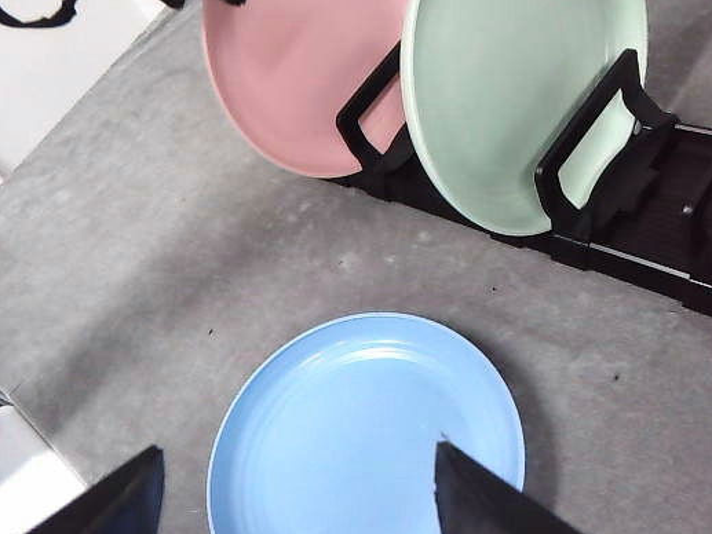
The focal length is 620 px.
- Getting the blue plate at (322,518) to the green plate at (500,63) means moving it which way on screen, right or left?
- right
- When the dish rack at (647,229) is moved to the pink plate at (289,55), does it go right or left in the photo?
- left
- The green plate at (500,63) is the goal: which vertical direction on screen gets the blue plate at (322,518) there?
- up
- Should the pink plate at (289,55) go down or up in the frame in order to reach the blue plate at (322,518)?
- down
